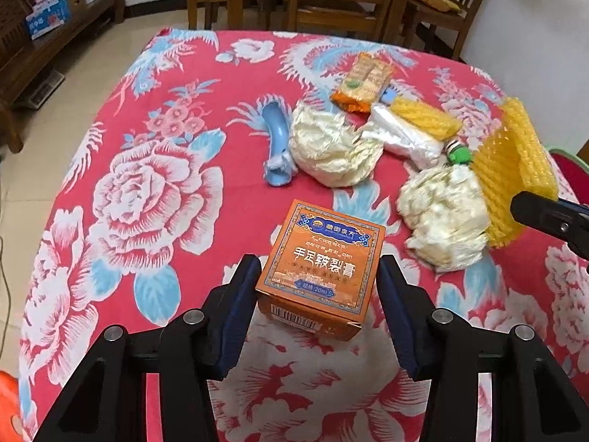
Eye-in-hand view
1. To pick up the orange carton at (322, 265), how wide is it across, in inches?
1.7 inches
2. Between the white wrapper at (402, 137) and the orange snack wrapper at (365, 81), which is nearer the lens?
The white wrapper
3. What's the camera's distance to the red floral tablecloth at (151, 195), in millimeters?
184 millimeters
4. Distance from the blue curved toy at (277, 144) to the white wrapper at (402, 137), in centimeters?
10.3 centimeters
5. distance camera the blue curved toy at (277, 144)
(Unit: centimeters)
22.2 centimeters
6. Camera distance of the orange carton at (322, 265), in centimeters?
11.3 centimeters
